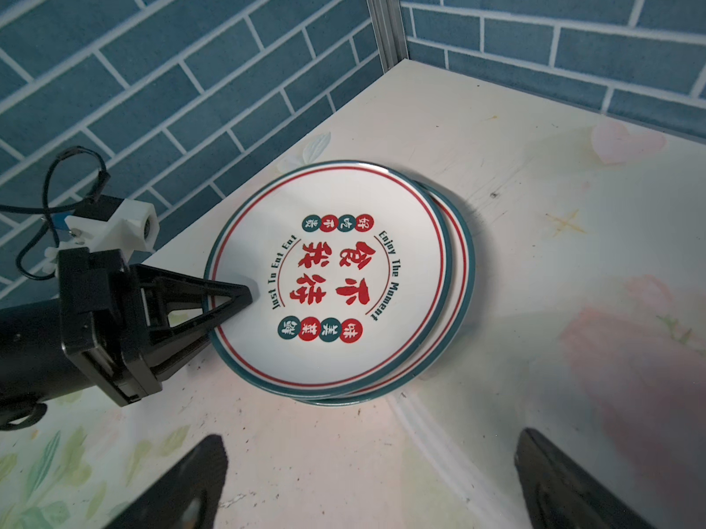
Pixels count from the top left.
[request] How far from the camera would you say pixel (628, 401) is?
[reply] Looks like 15.9 centimeters.
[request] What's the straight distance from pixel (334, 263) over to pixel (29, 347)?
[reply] Estimated: 18.5 centimeters.
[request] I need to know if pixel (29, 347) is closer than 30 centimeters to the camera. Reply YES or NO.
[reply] YES
